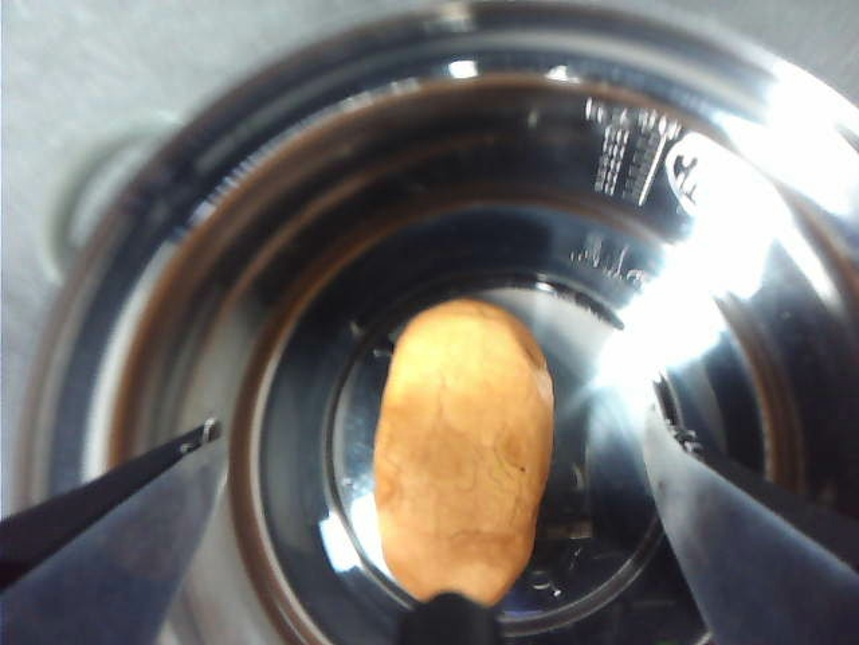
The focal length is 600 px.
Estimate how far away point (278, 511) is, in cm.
21.9
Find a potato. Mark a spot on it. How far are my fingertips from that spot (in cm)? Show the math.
Where the fingertips would meet: pixel (439, 437), depth ~ 13.4 cm
Potato: pixel (463, 436), depth ~ 16.4 cm
Forward = object depth - fingertip depth = 16.4 - 13.4 = 3.0 cm
Right of the fingertips ~ 0.6 cm
Down from the fingertips ~ 0.5 cm
Straight-line distance = sqrt(forward**2 + right**2 + down**2) = sqrt(3.0**2 + 0.6**2 + 0.5**2) = 3.1 cm
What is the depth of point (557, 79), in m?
0.17
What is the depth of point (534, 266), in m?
0.24
